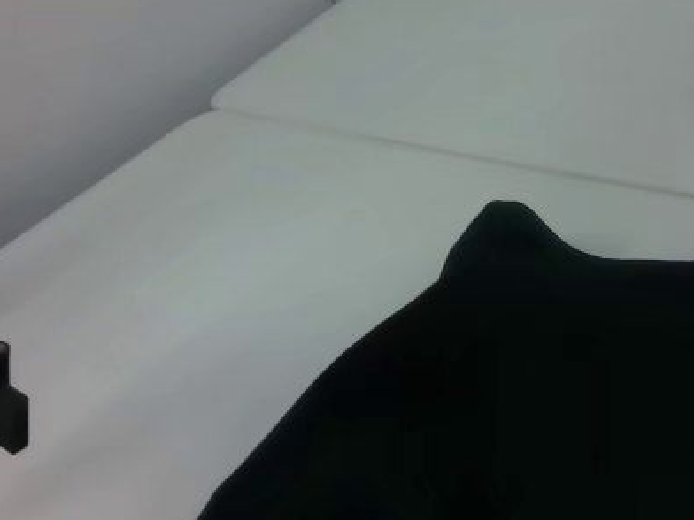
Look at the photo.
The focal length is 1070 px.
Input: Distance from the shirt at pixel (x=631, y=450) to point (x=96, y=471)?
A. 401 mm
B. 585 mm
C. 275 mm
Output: C
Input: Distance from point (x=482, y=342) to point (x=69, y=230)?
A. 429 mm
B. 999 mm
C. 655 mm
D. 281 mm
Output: A
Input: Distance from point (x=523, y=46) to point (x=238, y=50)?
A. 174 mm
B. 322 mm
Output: B
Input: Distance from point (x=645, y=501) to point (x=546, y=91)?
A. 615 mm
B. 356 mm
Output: B
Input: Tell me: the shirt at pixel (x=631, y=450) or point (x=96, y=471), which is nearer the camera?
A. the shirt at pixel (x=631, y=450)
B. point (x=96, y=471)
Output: A
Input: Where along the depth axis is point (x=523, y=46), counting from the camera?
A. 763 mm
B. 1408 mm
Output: A
